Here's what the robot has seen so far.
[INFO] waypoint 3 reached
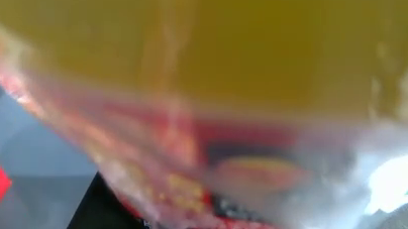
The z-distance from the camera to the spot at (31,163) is twenty-five centimetres.
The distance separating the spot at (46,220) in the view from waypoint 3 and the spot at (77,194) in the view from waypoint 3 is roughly three centimetres.
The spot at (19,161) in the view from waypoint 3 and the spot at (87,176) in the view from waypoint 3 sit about five centimetres from each other.
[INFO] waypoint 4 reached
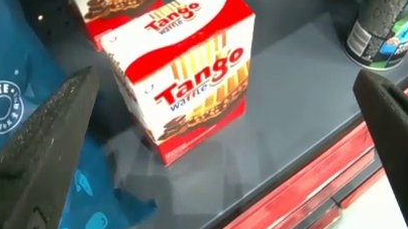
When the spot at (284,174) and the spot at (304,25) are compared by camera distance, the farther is the spot at (304,25).
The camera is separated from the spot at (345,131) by thirty-four centimetres.
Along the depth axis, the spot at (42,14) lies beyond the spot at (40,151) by twenty-seven centimetres.
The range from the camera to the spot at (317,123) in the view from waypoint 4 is thirty-four centimetres.
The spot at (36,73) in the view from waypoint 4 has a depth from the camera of twenty-four centimetres.
